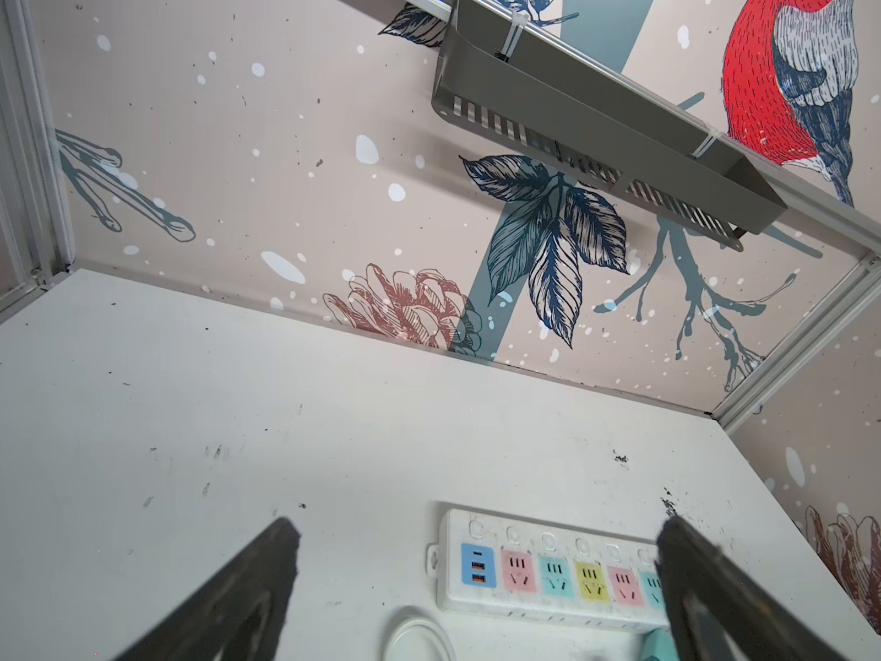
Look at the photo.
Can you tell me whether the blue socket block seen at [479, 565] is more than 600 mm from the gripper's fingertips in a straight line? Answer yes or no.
no
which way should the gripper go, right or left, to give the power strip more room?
left
